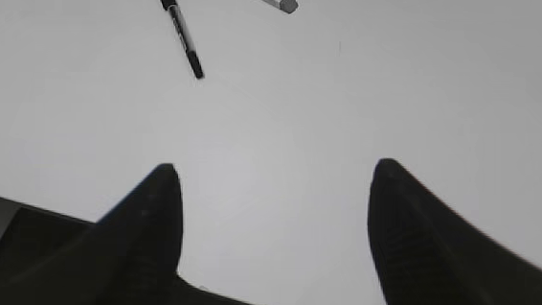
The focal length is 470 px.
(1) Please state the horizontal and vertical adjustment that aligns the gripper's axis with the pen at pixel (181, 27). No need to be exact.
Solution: The gripper should go 9 centimeters left and 5 centimeters down.
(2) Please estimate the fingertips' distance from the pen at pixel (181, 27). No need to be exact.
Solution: The gap is 36 centimeters.
